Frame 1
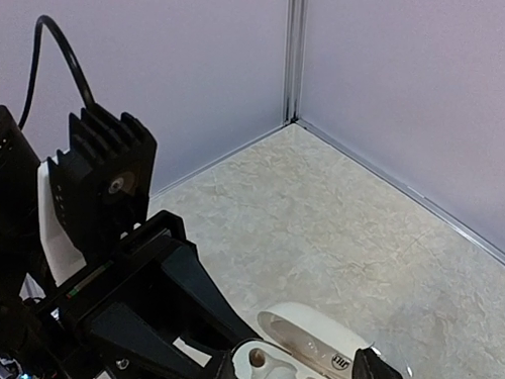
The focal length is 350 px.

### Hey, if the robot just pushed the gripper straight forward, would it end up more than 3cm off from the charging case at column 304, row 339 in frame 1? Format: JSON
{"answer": false}

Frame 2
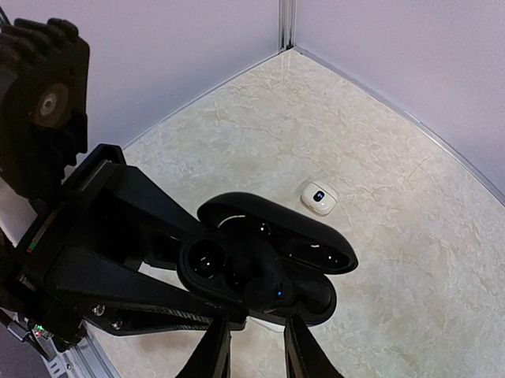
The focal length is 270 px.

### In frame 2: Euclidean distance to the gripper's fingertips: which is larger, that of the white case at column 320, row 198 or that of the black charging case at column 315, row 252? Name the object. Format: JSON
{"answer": "white case"}

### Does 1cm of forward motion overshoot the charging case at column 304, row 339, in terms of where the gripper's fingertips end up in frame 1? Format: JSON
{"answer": false}

